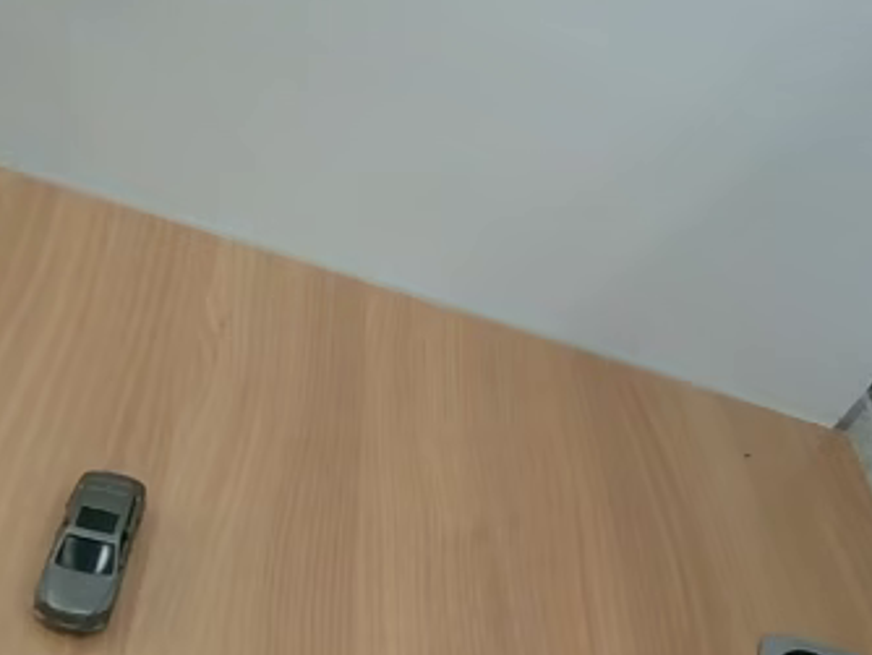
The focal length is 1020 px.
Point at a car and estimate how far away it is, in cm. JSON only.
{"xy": [79, 588], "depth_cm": 34.7}
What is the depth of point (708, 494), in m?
0.567
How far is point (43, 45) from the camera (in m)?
0.470
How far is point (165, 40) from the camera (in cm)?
47.1
